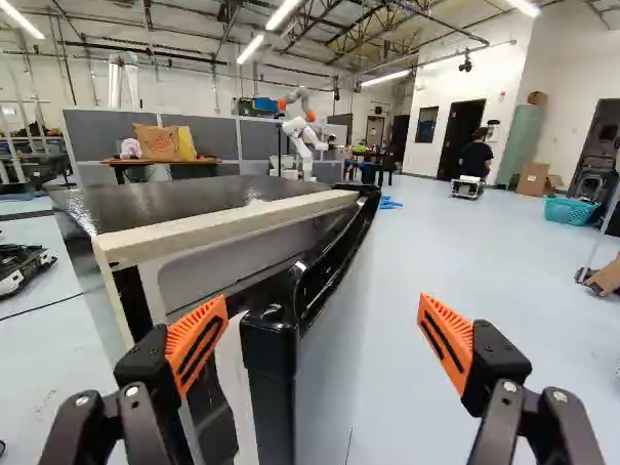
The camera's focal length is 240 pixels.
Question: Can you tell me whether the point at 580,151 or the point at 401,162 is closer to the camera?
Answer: The point at 580,151 is closer to the camera.

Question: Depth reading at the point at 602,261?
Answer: Its depth is about 2.03 m.

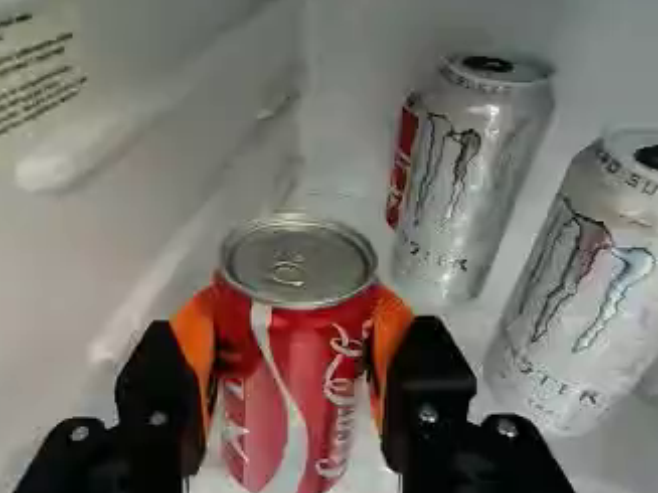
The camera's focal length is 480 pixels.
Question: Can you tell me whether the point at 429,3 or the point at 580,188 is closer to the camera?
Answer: The point at 580,188 is closer to the camera.

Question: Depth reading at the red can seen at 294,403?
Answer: Its depth is about 0.16 m.

